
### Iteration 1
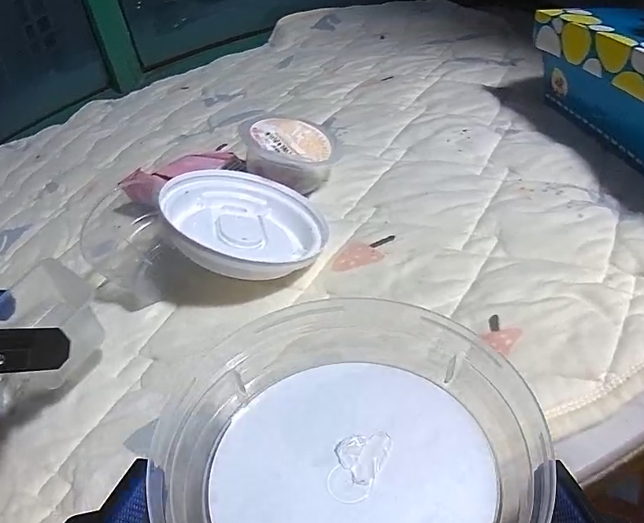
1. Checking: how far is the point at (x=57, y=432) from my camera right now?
8.4 inches
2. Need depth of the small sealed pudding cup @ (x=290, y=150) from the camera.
12.3 inches
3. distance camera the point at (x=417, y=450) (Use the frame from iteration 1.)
4.3 inches
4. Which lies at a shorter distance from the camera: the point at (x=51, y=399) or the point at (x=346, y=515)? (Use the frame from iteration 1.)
the point at (x=346, y=515)

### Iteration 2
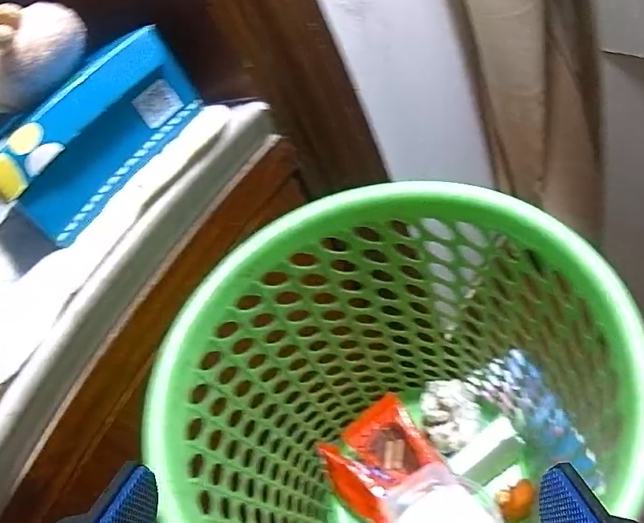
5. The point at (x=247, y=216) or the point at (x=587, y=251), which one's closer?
the point at (x=587, y=251)
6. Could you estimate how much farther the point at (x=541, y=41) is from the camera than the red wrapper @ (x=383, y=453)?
5.0 inches
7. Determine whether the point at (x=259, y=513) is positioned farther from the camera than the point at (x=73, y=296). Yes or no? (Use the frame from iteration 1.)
no
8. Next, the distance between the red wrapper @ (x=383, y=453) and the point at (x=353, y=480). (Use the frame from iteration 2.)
1.4 inches
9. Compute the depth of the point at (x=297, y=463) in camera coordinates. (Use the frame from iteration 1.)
4.3 inches
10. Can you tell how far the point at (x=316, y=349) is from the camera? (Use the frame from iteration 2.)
14.9 inches
